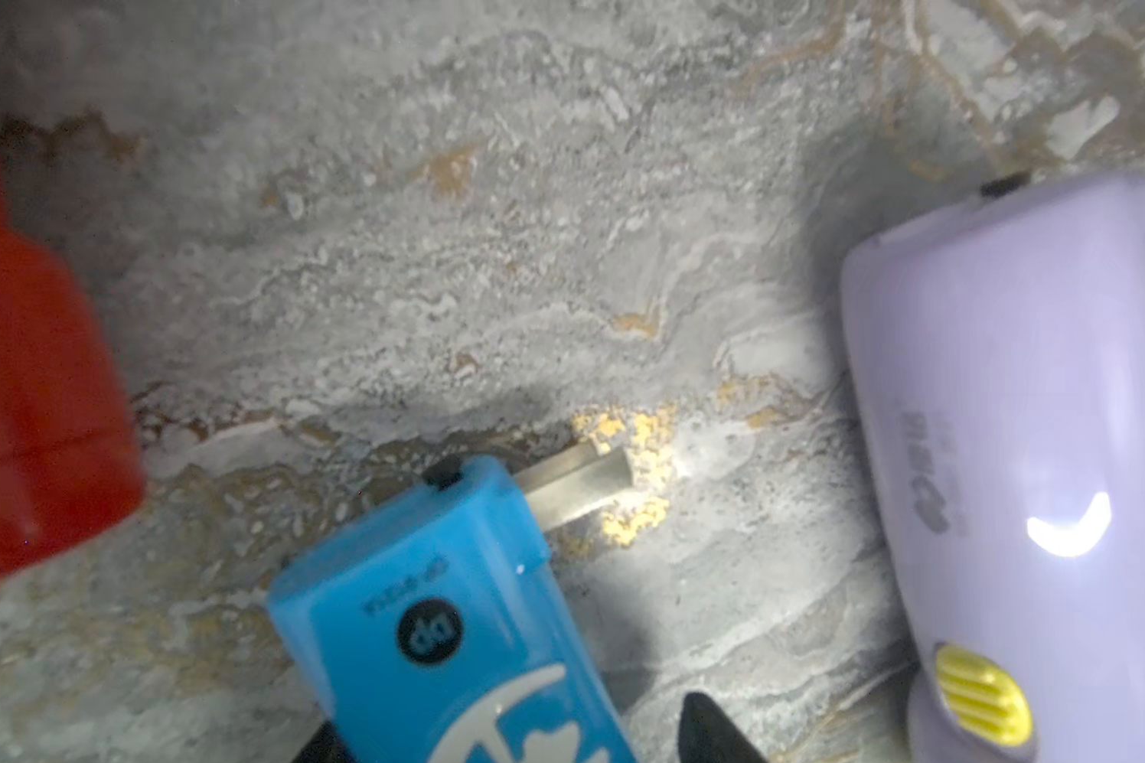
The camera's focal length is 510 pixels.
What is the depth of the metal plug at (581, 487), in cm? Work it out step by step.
Actual span ≈ 1.1 cm
Edge pixels: (563, 450), (592, 511)
Span in the image = √((592 - 563)² + (511 - 450)²) = 68 px
Depth = focal length · actual span / span in the image = 510 · 1.1 / 68 = 8.2 cm
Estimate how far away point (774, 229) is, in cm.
8.7
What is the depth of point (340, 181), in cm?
7.4
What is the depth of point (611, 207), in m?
0.081
